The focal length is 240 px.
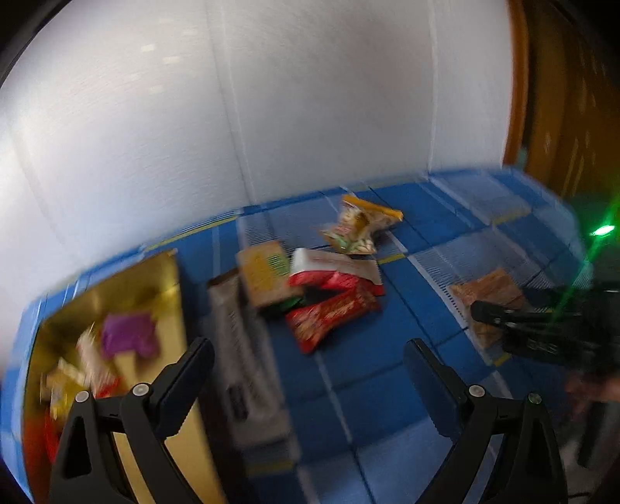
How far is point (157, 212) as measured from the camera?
344 millimetres

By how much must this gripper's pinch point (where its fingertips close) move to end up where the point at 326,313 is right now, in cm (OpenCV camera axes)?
(1.7, 0.1, 6.0)

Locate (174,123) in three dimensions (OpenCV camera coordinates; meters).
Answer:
(-0.194, -0.214, 0.264)

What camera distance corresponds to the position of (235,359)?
0.577 feet

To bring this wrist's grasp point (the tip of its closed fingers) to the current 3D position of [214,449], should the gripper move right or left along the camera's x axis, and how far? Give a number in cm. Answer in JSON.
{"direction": "left", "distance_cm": 6.7}

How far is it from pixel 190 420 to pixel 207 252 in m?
0.207

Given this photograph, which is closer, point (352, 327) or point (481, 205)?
point (352, 327)

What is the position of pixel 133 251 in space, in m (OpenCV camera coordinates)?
(-0.288, -0.028, 0.322)

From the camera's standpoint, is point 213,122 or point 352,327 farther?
point 213,122

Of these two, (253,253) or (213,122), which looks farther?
(213,122)

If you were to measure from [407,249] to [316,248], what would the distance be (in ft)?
0.354

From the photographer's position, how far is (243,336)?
0.605ft

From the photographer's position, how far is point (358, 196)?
1.153 feet

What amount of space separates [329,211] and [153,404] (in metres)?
0.309

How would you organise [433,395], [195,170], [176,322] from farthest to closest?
[195,170]
[176,322]
[433,395]

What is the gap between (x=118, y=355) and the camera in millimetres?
192

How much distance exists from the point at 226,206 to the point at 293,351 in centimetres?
29.3

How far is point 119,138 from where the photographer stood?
239mm

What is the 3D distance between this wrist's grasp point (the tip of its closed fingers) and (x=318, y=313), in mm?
61

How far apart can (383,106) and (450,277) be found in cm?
32.2

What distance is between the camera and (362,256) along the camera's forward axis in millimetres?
258

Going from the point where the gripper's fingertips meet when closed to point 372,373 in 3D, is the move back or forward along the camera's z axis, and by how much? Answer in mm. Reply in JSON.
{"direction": "forward", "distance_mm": 36}

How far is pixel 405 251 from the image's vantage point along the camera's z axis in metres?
0.260

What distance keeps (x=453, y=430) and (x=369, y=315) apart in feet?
0.499

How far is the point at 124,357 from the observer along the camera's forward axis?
7.52 inches

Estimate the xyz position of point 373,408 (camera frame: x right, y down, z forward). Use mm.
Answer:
(49, 101, 146)

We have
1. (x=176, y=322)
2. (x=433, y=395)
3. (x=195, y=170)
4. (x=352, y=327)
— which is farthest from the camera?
(x=195, y=170)
